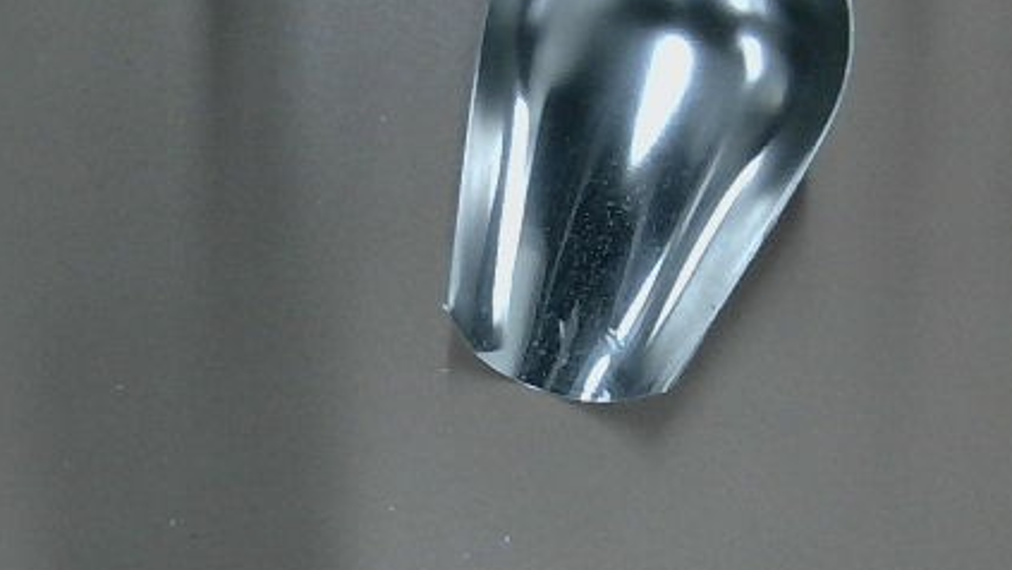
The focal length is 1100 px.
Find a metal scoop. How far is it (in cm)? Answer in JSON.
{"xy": [668, 49], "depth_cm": 30.3}
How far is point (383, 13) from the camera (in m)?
0.327
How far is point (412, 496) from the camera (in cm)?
33.2
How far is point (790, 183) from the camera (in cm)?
30.7
